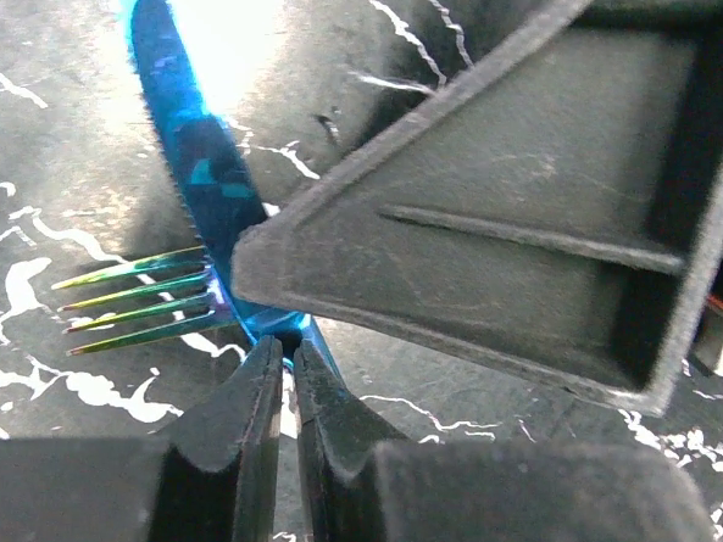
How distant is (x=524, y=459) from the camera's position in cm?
3.4

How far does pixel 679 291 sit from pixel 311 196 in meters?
0.062

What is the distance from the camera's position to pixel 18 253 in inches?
4.99

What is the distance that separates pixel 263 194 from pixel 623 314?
9.3cm

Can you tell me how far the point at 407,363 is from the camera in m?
0.172

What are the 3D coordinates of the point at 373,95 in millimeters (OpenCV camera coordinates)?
(3, -50, 153)

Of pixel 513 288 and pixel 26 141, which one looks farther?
pixel 26 141

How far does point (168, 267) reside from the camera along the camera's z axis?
14.1 cm

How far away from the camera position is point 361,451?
7.2cm

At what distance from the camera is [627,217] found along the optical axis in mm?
94

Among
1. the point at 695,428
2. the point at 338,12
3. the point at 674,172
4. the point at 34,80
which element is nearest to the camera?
the point at 674,172

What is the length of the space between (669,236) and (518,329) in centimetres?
2.8

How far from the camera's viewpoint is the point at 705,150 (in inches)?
3.21

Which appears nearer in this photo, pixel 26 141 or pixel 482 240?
pixel 482 240

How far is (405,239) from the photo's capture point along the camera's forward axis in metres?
0.102

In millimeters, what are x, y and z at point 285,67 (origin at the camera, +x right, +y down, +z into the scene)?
(-21, -55, 143)

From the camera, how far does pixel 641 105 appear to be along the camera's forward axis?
0.294ft

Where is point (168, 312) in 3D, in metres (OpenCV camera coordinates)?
(-0.054, 0.012, 0.143)

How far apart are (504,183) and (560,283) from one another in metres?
0.021

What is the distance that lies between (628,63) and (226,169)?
85 millimetres

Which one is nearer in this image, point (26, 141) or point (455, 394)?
point (26, 141)

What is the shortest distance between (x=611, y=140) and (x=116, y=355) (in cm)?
12.7

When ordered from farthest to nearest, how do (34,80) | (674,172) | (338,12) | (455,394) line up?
(455,394), (338,12), (34,80), (674,172)
